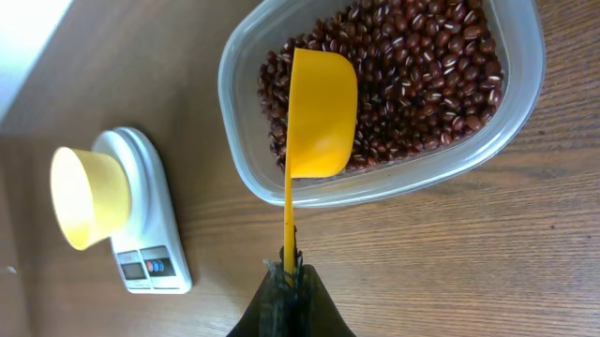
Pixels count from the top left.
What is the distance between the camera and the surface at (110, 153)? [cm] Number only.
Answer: 37.1
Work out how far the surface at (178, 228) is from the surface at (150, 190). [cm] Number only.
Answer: 5.8
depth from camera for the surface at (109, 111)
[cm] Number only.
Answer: 45.8
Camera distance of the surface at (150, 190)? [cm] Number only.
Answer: 35.7
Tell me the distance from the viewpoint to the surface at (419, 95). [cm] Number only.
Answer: 15.9
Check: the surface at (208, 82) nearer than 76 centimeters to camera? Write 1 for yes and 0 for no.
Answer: 1
